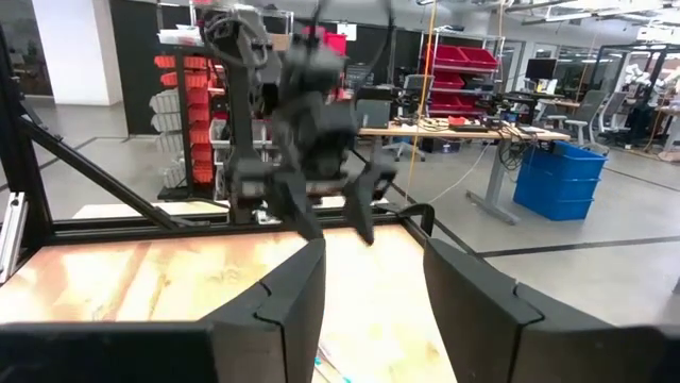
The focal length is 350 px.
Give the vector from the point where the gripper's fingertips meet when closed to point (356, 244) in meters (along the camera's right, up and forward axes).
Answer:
(0.021, -0.088, 0.605)

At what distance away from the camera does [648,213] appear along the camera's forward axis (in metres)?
3.41

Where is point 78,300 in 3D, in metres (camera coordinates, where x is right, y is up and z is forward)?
(-0.388, -0.159, 0.498)

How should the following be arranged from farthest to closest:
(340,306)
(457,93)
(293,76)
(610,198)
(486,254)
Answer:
(457,93)
(610,198)
(486,254)
(340,306)
(293,76)

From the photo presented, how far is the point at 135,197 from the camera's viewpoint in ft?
2.11

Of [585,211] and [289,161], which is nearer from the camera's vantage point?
[289,161]

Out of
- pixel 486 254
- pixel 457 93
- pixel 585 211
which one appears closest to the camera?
pixel 486 254

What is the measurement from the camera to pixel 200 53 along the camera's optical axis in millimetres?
2364

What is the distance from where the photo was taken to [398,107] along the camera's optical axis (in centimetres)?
286.8

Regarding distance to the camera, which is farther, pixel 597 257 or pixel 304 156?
pixel 597 257

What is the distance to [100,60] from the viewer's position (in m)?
4.52

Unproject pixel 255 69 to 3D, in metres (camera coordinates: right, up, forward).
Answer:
(-0.117, 0.167, 0.464)

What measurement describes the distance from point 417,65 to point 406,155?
61.82 inches

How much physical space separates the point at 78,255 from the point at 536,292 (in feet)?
2.43

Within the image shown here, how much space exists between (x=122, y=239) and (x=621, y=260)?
3.11 m

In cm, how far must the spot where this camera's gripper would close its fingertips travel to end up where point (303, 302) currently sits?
4.4

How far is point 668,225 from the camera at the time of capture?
124.25 inches

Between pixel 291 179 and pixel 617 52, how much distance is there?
22.092 ft

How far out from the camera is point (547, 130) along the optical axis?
296.0cm

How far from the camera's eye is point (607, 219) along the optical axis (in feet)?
10.40

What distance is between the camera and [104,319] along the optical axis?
46.7cm

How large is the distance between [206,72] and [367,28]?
10.940ft

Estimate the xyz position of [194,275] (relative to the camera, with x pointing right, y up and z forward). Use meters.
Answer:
(-0.248, -0.139, 0.578)

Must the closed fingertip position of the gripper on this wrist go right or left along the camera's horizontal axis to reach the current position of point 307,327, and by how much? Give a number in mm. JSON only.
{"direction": "left", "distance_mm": 18}

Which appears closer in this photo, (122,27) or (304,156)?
(304,156)

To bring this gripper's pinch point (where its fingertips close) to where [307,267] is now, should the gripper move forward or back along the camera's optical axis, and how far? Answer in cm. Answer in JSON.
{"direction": "back", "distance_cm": 2.8}

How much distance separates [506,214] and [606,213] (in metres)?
1.21
